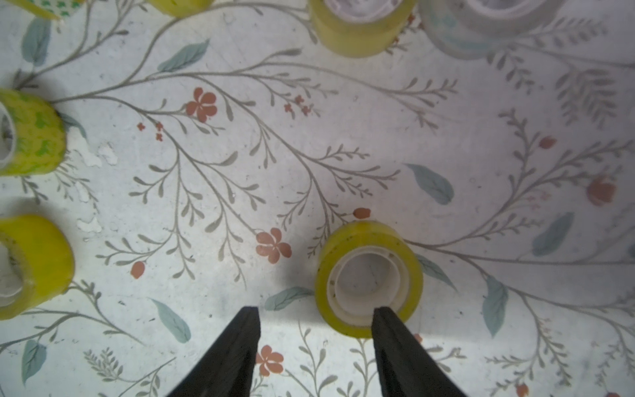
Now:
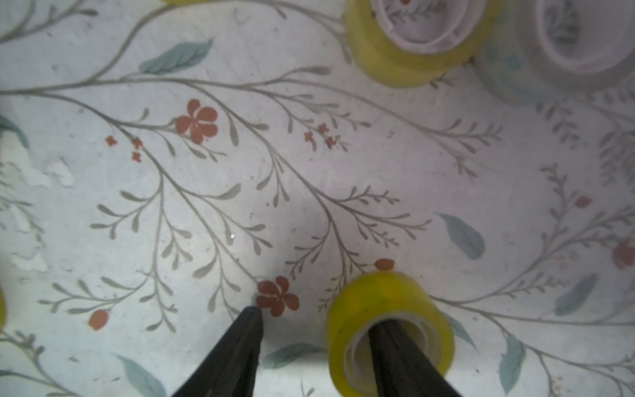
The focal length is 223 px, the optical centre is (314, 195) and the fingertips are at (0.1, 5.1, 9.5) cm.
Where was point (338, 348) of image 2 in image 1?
[321, 284]
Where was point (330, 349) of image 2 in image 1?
[315, 286]
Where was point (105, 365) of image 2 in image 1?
[143, 307]
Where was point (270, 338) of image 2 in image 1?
[269, 283]
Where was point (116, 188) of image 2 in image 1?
[146, 163]
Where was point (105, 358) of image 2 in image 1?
[144, 302]
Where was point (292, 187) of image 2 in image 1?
[278, 150]
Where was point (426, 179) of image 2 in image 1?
[391, 134]
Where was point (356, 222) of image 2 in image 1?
[333, 177]
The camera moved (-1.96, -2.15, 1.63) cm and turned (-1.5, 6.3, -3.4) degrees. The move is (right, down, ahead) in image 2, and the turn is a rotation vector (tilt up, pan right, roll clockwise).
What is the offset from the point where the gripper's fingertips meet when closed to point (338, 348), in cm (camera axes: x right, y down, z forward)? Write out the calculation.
Same point in image 1: (321, 284)
Lens distortion: small
With the camera's turn undone = (321, 284) rotated by (1.5, -6.3, 3.4) degrees = (291, 277)
Shift in y = 277 − 348 = -71 px
Pixels from centre = 277 − 195 = 82 px
Depth = (focal length × move down − pixels from centre × move ahead) / shift = (223 × (-2.15) − 82 × 1.63) / (-71) = (-479.45 − 133.66) / (-71) = -613.11 / (-71) = 8.6 cm
Right of the camera ≈ 0.9 cm
Down from the camera ≈ 5.5 cm
From the fingertips = (right, down, depth) − fingertips = (0.9, 5.5, 8.6) − (0.1, 5.1, 9.5) = (0.8, 0.4, -0.9) cm
Would closing now pinch that exact spot? yes
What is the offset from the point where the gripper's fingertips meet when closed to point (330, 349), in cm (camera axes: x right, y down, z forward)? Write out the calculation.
Same point in image 1: (315, 286)
Lens distortion: small
With the camera's turn undone = (315, 286) rotated by (1.5, -6.3, 3.4) degrees = (285, 279)
Shift in y = 279 − 349 = -70 px
Pixels from centre = 279 − 195 = 84 px
Depth = (focal length × move down − pixels from centre × move ahead) / shift = (223 × (-2.15) − 84 × 1.63) / (-70) = (-479.45 − 136.92) / (-70) = -616.37 / (-70) = 8.8 cm
Right of the camera ≈ 0.6 cm
Down from the camera ≈ 5.7 cm
From the fingertips = (right, down, depth) − fingertips = (0.6, 5.7, 8.8) − (0.1, 5.1, 9.5) = (0.5, 0.6, -0.7) cm
Would closing now pinch that exact spot? yes
